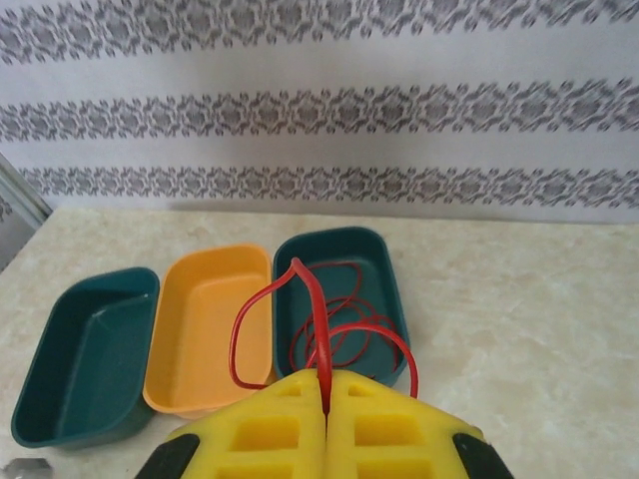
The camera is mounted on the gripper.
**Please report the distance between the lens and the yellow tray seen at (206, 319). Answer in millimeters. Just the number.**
594

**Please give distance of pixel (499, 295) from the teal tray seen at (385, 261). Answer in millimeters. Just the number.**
171

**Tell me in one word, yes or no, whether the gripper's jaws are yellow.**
Yes

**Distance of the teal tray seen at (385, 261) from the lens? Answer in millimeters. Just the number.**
545

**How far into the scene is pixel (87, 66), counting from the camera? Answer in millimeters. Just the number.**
572

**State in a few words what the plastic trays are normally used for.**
Holding and sorting small items

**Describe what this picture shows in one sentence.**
A yellow gripper holds a red cord in front of three plastic trays, two dark teal and one orange, on a beige marbled surface with a patterned white and grey backdrop behind.

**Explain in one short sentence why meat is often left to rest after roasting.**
Resting helps the meat keep its juices when it is cut.

